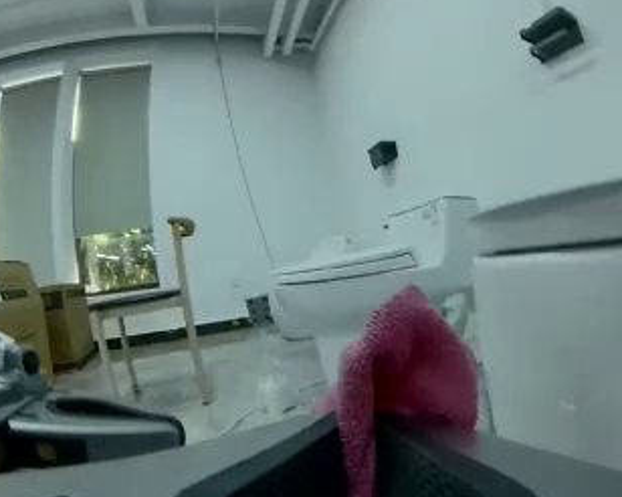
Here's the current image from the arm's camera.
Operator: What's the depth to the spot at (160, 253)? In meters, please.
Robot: 2.41
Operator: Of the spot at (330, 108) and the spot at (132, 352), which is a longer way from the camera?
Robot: spot at (330, 108)
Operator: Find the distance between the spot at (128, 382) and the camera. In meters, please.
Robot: 1.37
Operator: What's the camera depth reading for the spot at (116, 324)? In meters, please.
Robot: 2.24
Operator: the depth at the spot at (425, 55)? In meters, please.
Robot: 1.31
